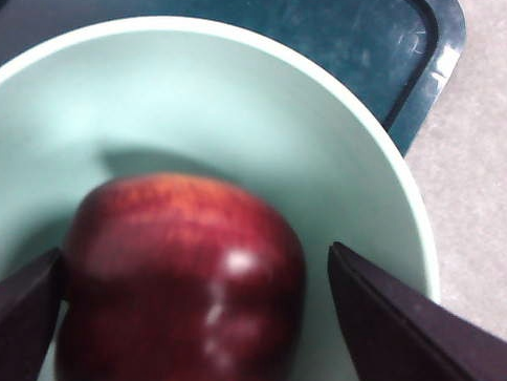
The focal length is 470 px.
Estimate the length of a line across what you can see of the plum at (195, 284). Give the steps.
True size ≈ 5.6 cm
Opposite edges: (67, 284), (304, 284)
Apparent size = 304 − 67 = 237 px
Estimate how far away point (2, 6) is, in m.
0.17
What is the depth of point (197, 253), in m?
0.10
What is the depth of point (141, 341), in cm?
9.8
